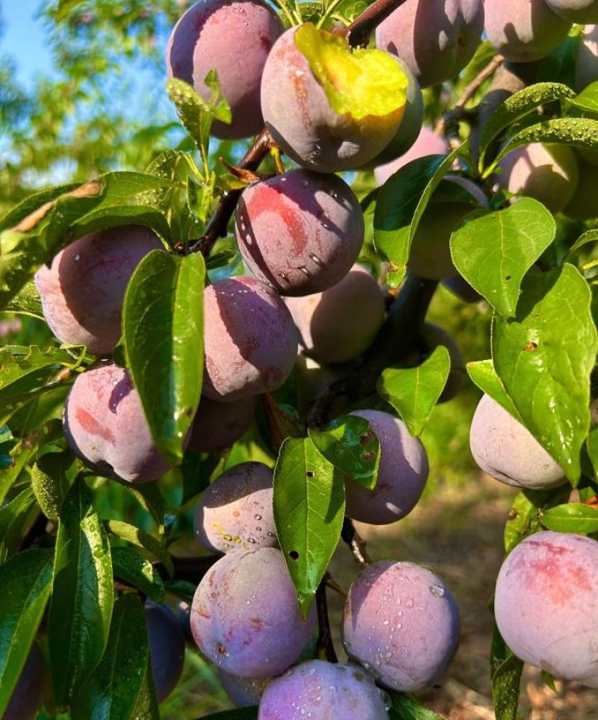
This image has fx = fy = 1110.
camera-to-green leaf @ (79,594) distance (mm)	401
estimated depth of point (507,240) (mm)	395
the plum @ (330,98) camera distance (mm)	361
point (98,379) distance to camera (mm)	400
